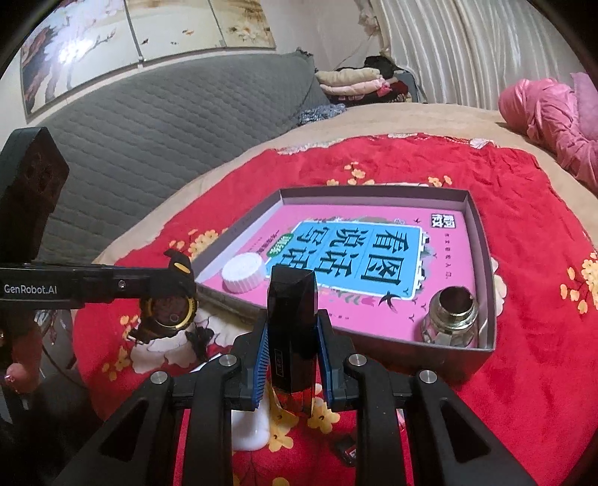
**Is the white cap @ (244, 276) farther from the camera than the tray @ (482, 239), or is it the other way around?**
The white cap.

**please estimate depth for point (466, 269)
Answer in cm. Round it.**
17 cm.

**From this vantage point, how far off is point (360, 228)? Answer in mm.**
275 mm.

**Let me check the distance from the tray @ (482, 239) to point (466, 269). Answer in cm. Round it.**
3 cm.

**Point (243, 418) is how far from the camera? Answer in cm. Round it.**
13 cm.

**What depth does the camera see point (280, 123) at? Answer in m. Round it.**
1.14 m.

